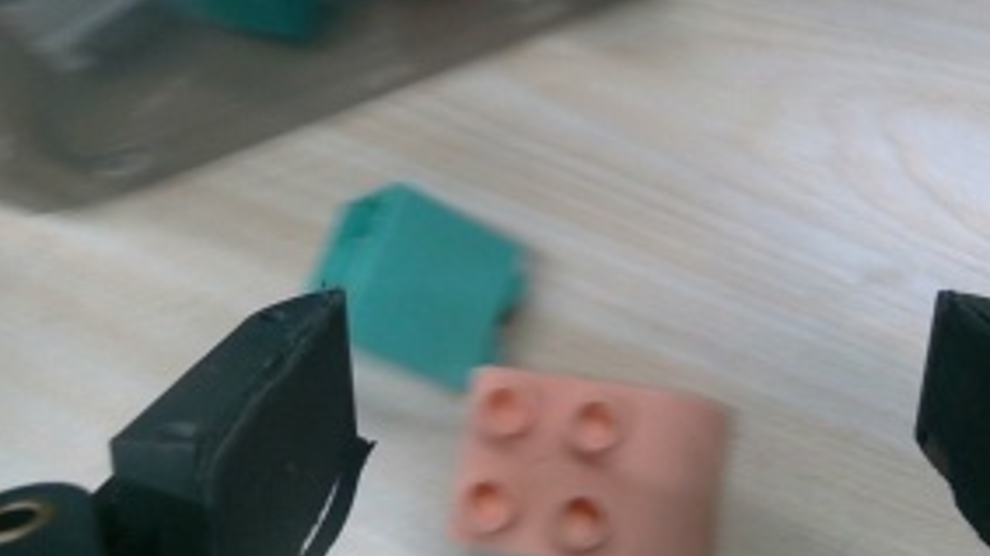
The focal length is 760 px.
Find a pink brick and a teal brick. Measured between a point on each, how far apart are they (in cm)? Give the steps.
Pink brick: pixel (592, 473), depth ~ 13.0 cm
Teal brick: pixel (425, 281), depth ~ 14.0 cm
Offset across the image ~ 4.5 cm
Depth offset = 14.0 - 13.0 = 1.0 cm
Total distance = sqrt(offset across the image**2 + depth offset**2) = sqrt(4.5**2 + 1.0**2) = 4.6 cm
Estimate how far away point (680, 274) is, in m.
0.162
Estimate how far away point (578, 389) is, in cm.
13.4
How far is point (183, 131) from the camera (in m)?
0.182
